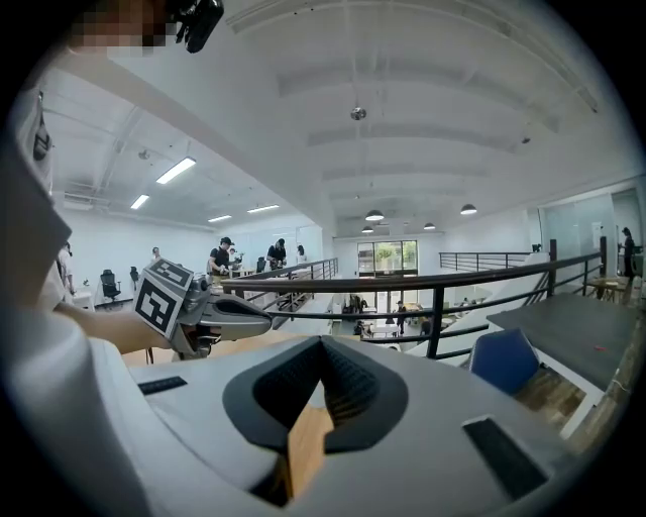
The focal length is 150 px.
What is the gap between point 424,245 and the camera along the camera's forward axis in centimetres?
671.9

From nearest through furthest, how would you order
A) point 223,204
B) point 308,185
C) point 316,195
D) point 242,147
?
point 242,147 → point 308,185 → point 316,195 → point 223,204

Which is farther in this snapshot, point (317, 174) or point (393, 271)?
point (393, 271)

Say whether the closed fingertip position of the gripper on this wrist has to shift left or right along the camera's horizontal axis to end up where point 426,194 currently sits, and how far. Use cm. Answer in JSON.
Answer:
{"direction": "right", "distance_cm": 396.4}

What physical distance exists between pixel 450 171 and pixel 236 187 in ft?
22.76

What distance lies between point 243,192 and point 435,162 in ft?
20.60

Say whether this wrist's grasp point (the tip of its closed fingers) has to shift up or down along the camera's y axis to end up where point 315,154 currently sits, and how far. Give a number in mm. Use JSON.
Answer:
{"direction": "up", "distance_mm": 2612}

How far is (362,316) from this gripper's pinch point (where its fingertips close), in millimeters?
992

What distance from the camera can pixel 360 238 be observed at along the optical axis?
6971mm

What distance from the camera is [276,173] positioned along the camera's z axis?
1.87 metres

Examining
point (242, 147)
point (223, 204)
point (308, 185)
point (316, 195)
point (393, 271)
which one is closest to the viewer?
point (242, 147)

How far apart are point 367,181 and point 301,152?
2640mm

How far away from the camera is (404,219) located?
6.48 metres

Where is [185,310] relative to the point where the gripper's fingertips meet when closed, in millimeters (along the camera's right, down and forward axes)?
(-169, 14, 44)

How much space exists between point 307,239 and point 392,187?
3.76 meters

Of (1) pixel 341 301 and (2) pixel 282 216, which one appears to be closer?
(2) pixel 282 216

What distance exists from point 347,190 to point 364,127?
8.938 ft

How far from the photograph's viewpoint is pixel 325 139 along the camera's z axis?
2806 millimetres

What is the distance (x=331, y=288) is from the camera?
100.4 cm

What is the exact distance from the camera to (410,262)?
22.896 ft

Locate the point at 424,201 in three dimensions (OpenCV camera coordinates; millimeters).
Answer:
(4451, -2493, 5725)

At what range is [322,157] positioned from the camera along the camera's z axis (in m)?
3.47

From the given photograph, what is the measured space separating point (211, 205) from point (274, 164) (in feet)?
18.42

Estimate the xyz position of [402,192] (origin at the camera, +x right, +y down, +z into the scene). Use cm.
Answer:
(297.6, -247.1, 506.8)

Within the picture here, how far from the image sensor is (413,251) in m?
6.96

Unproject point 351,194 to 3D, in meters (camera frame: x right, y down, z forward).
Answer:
(1.099, -2.412, 5.437)

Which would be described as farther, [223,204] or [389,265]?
[389,265]
